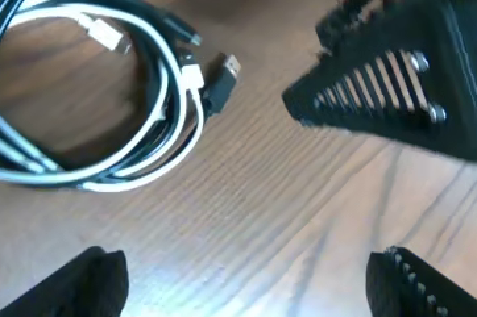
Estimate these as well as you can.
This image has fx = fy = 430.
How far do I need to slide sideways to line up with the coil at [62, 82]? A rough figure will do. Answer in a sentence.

With respect to the gripper tips, the lateral displacement of the coil at [62, 82] is 10 centimeters to the left.

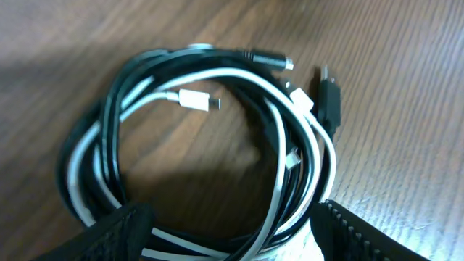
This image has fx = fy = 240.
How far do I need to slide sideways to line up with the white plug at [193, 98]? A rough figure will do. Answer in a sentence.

With respect to the gripper tips, the lateral displacement of the white plug at [193, 98] is 2 centimeters to the left.

